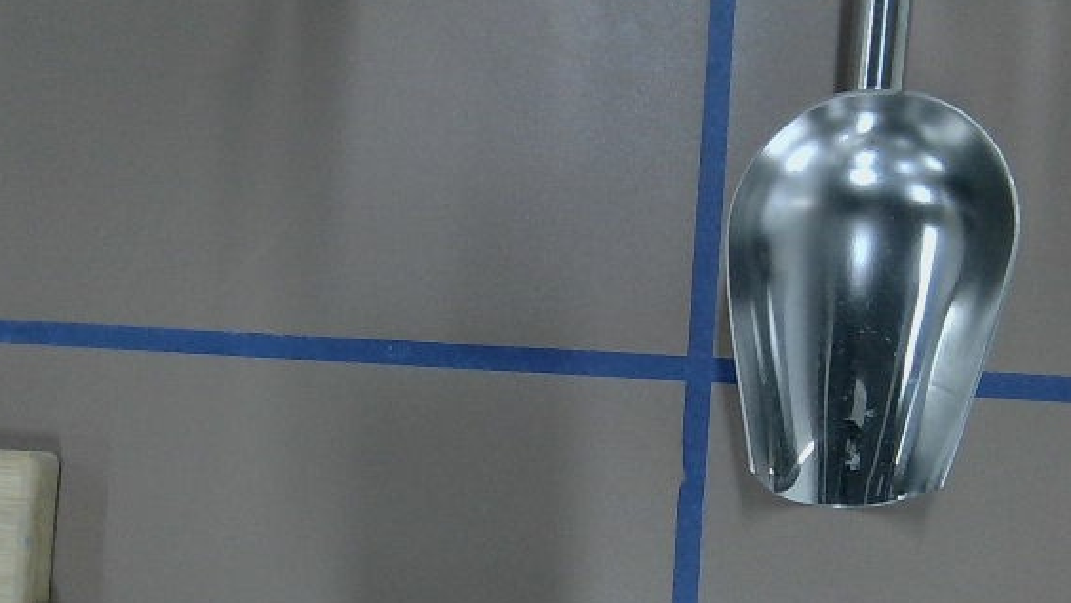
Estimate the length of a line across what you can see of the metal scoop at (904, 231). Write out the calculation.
Real size ≈ 9.5 cm
Edges: (731, 206), (1014, 247)
Apparent size = sqrt((1014 - 731)^2 + (247 - 206)^2) = 286 px
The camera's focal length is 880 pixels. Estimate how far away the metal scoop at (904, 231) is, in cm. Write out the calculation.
Depth = focal length * real size / apparent size = 880 * 9.5 / 286 = 29.2 cm
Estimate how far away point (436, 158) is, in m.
0.35
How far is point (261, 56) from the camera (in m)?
0.36
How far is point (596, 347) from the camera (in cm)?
34.7
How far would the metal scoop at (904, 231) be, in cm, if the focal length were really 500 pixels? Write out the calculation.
Depth = focal length * real size / apparent size = 500 * 9.5 / 286 = 16.6 cm
